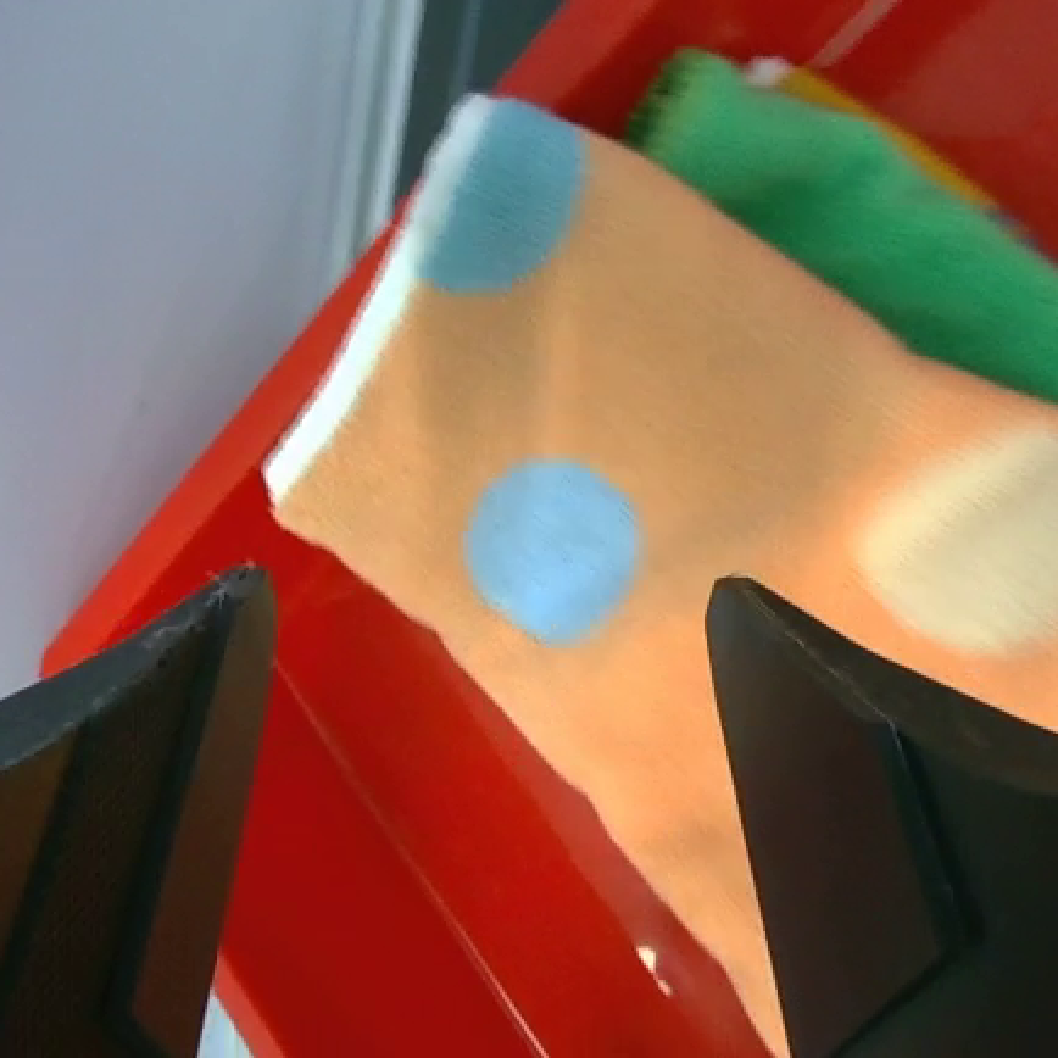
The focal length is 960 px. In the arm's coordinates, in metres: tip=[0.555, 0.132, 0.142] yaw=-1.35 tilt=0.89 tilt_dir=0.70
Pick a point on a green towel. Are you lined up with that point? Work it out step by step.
Green towel: at (813, 179)
Spot straight below the gripper: (634, 535)
Error right in the picture ≈ 0.032 m
Error up in the picture ≈ 0.071 m
Picture right, in the arm's axes = (cos(yaw), sin(yaw)) = (cos(-1.35), sin(-1.35)) = (0.219, -0.976)
Picture up, in the arm's axes = (-sin(yaw), cos(yaw)) = (0.976, 0.219)
Move = error right × picture right + error up × picture up = 0.032 × (0.219, -0.976) + 0.071 × (0.976, 0.219) = (0.076, -0.016) m
Goal = tip + move = (0.555, 0.132) + (0.076, -0.016) = (0.631, 0.116) m
Distance to move = √(0.076² + (-0.016)²) = 0.078 m
Lined up (within 0.02 m)? 0.078 ≥ 0.02, so no
